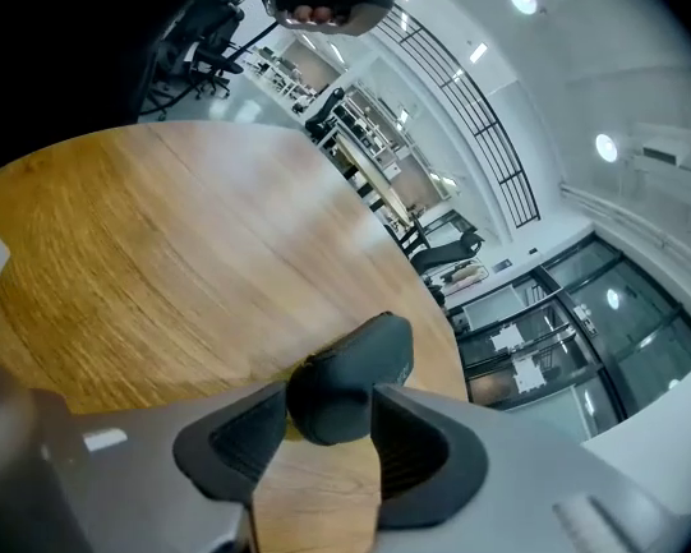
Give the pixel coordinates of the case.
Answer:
(351,371)

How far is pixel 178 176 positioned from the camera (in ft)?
0.40

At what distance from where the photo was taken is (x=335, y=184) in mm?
462

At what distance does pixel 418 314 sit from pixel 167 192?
1.606 feet

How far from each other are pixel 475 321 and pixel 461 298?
22.54 inches

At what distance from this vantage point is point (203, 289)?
0.10 meters

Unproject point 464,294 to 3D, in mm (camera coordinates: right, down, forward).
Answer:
(2531, 350, 3814)

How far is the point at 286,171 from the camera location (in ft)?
0.95

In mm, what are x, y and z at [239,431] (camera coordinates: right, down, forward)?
(-41, 61, 56)

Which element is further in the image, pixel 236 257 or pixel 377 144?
pixel 377 144

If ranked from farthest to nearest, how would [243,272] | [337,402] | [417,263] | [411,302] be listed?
[417,263] → [411,302] → [243,272] → [337,402]

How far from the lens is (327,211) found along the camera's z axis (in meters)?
0.33

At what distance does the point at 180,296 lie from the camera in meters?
0.09

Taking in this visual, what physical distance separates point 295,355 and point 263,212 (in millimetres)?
148

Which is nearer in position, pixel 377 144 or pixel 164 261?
pixel 164 261

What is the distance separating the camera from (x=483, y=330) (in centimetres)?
318.0

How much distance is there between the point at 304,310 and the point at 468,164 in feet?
14.98

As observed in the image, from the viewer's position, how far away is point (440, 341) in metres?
0.52
